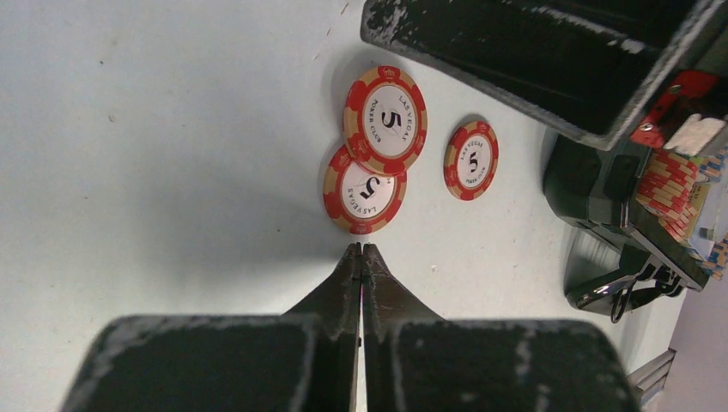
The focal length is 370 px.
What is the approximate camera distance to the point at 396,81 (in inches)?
5.43

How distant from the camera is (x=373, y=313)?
0.264 feet

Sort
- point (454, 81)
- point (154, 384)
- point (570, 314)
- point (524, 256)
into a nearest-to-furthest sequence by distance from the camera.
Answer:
point (154, 384) → point (454, 81) → point (524, 256) → point (570, 314)

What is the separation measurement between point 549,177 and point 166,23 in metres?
0.214

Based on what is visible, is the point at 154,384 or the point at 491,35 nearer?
the point at 154,384

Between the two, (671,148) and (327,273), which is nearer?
(671,148)

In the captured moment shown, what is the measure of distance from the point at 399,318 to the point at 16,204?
0.092m

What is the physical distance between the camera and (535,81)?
10.3 cm

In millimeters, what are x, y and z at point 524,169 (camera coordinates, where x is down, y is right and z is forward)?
(-22, 93, 219)

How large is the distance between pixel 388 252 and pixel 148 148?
4.02 inches

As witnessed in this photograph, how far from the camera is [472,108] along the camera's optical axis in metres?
0.178

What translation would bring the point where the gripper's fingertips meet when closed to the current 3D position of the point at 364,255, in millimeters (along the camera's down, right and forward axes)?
(-2, 1, -19)

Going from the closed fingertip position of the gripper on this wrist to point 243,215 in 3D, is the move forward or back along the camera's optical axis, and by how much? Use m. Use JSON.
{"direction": "back", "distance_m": 0.029}

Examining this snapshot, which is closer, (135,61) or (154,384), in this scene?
(154,384)

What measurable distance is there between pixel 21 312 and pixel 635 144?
259mm

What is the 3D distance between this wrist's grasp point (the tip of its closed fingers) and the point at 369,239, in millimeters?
9

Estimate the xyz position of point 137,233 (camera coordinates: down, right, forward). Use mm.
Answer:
(7, -64, 103)

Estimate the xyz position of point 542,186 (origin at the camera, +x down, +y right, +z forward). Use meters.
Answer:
(-0.013, 0.114, 0.238)

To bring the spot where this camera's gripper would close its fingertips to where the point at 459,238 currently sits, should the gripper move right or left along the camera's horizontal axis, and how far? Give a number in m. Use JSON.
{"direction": "right", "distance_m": 0.051}

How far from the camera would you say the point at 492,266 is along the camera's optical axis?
0.223 metres

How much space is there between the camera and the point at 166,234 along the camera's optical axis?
107 mm

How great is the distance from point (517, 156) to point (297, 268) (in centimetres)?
14.4

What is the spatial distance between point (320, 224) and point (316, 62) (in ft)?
0.188

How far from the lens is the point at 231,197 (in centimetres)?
11.7

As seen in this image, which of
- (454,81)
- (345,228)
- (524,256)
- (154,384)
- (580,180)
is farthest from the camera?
(524,256)

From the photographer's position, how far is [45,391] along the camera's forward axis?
0.098 meters

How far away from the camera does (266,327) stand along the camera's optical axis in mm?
33
